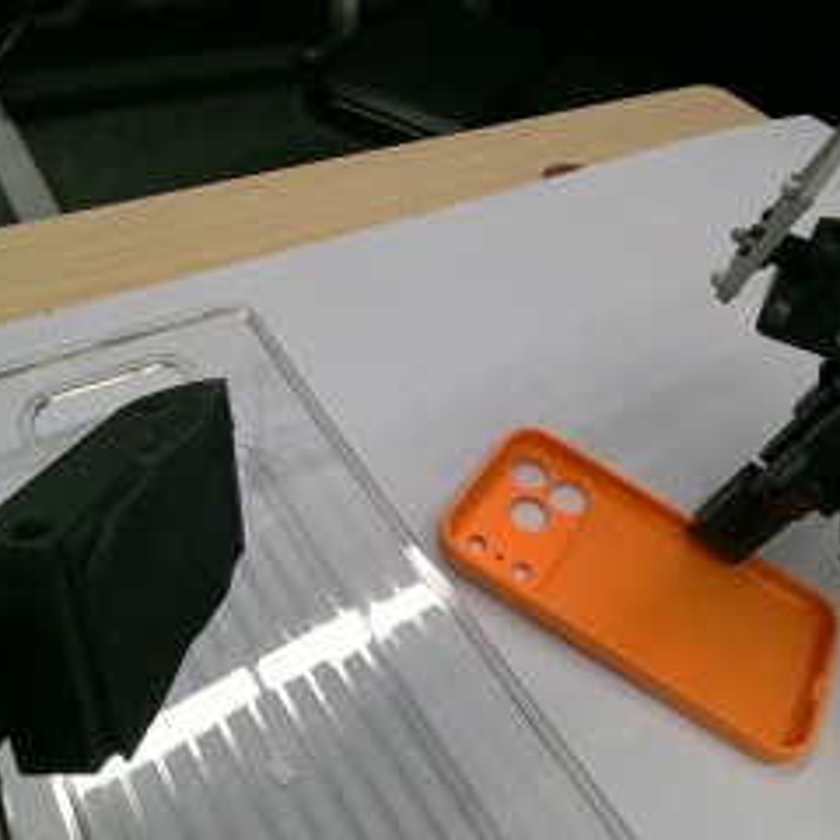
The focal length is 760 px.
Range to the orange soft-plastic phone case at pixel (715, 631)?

Depth: 29.5 centimeters.

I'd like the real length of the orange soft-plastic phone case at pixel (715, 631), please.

That's around 15.6 centimeters.

